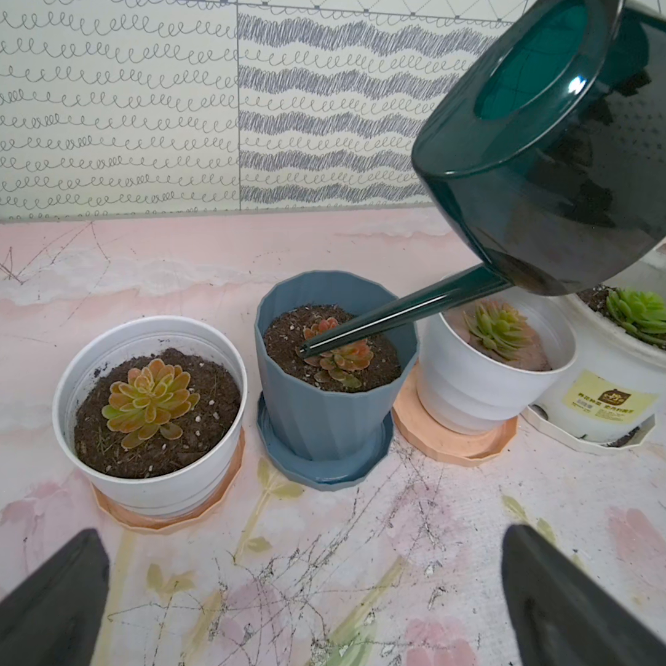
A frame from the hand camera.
the dark teal watering can at (x=572, y=144) separation from fingertips: 214 mm
the blue pot at (x=326, y=424) fingertip range: 228 mm
fingertips → the white pot at (x=166, y=495): 206 mm
gripper lateral delta to the spout at (x=433, y=303): right 96 mm
tool tip to the spout at (x=433, y=303) along axis: 217 mm
